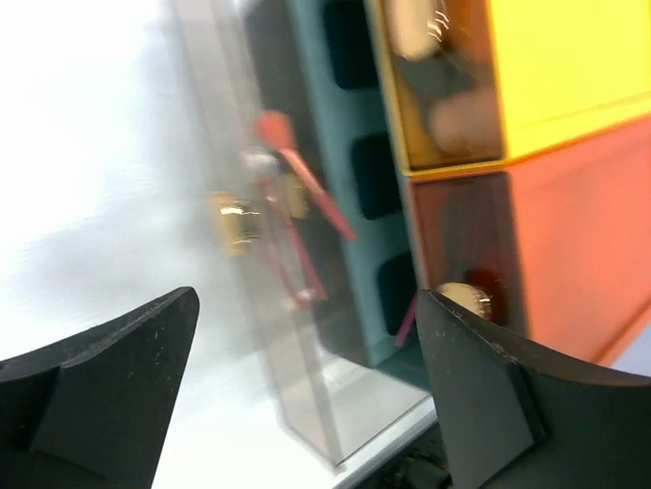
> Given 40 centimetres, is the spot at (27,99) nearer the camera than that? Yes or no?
yes
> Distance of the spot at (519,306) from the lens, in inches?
8.6 inches
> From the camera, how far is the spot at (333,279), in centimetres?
36.2 centimetres
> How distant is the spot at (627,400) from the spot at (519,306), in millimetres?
186 millimetres
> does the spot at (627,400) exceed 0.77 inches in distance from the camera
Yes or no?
yes
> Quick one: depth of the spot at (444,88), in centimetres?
21.7 centimetres
